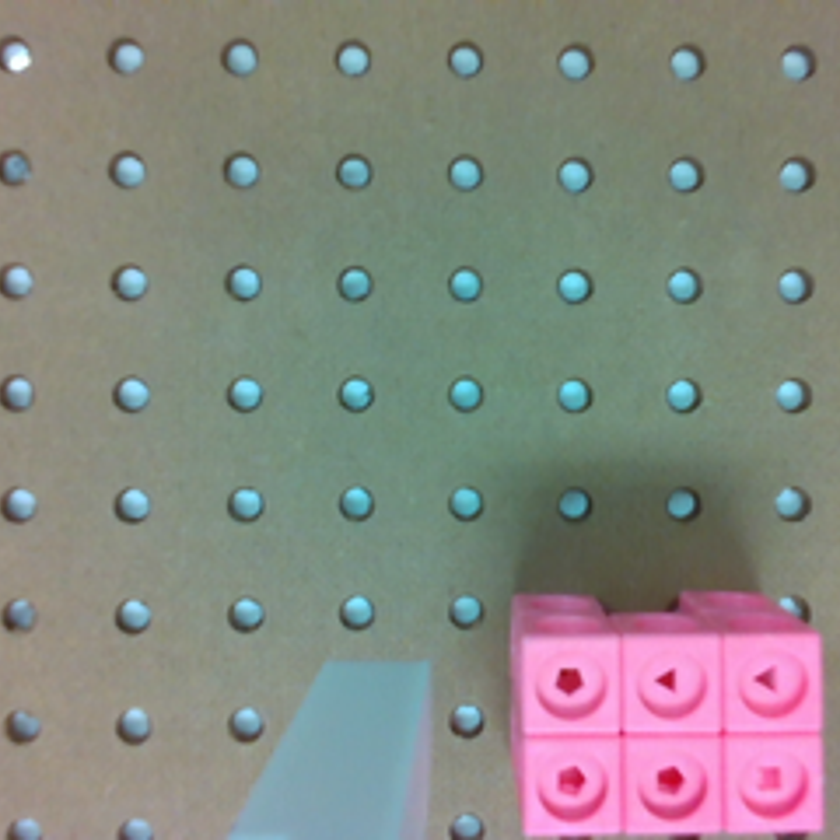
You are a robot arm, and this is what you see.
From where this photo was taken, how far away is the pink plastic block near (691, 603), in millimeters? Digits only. 230
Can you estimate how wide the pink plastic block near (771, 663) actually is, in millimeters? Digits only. 18
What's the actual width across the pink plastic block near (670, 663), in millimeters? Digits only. 18
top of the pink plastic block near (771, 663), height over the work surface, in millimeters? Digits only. 39
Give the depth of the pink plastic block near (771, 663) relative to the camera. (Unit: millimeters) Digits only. 204
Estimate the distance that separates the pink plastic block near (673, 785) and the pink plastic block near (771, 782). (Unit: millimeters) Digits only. 19
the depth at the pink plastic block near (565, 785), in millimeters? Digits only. 208
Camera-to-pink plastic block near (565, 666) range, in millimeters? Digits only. 203
